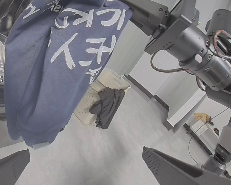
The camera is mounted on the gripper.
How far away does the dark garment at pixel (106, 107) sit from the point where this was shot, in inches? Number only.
28.6
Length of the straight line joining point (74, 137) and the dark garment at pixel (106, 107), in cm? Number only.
28.5
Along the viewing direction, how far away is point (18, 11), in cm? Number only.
31.3
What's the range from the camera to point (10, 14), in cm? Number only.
29.6
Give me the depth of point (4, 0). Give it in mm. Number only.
242
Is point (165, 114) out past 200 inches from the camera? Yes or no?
no
